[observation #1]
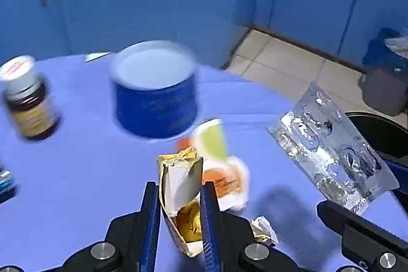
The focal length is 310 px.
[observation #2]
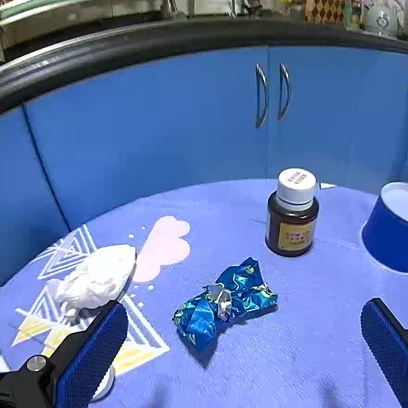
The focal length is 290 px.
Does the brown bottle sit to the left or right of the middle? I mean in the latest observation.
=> right
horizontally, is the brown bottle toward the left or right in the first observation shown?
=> left
